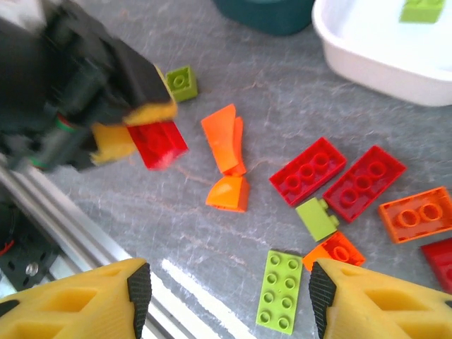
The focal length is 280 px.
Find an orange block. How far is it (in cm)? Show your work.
Position in the image: (229, 192)
Edge pixels: (211, 190), (248, 195)
Size in pixels = √((248 − 211)² + (195 − 190)²) = 37 px
Actual size ≈ 3.7 cm
Distance from the camera = focal length × actual size / size in pixels = 280 × 3.7 / 37 = 28.0 cm
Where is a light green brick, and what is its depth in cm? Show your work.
Position in the image: (320, 224)
Edge pixels: (308, 201), (329, 234)
Size in pixels = √((329 − 308)² + (234 − 201)²) = 39 px
Actual size ≈ 3.1 cm
Distance from the camera = focal length × actual size / size in pixels = 280 × 3.1 / 39 = 22.3 cm
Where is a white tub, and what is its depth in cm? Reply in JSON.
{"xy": [412, 72], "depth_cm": 20.2}
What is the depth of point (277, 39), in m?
0.33
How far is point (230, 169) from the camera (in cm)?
26.5
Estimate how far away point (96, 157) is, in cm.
19.0
